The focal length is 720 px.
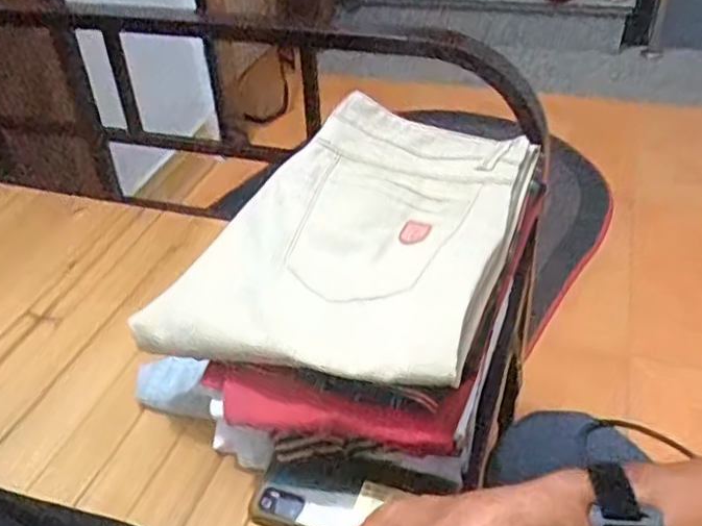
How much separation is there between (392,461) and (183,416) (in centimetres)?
20.1

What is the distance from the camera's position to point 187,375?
67.8 cm

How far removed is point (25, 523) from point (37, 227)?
441 mm

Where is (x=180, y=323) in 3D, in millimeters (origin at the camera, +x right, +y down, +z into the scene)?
(-140, 50, 589)

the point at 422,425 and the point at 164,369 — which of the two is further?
the point at 164,369

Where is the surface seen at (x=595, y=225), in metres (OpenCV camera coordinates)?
(0.544, -0.084, 1.601)

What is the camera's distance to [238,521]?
574 millimetres

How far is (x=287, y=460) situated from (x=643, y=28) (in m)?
2.051

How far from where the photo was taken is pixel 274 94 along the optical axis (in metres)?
1.785

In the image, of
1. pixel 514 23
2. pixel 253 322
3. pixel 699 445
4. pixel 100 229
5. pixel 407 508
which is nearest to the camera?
pixel 407 508

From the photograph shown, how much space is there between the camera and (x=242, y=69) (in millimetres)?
1718

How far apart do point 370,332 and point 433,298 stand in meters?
0.061

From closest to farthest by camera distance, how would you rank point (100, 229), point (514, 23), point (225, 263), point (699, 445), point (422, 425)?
point (422, 425) → point (225, 263) → point (100, 229) → point (699, 445) → point (514, 23)

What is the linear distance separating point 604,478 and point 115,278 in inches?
24.84

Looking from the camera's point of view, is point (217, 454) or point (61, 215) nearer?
point (217, 454)

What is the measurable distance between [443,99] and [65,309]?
1423 millimetres

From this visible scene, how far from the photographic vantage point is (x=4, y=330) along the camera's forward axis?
2.622 ft

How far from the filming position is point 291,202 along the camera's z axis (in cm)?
66.6

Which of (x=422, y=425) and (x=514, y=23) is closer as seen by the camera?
(x=422, y=425)

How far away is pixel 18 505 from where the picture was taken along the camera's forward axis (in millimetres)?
605

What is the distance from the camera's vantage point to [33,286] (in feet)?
2.803

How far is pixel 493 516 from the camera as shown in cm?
38.5

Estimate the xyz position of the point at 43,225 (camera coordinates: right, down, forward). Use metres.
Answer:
(-0.397, -0.049, 0.924)
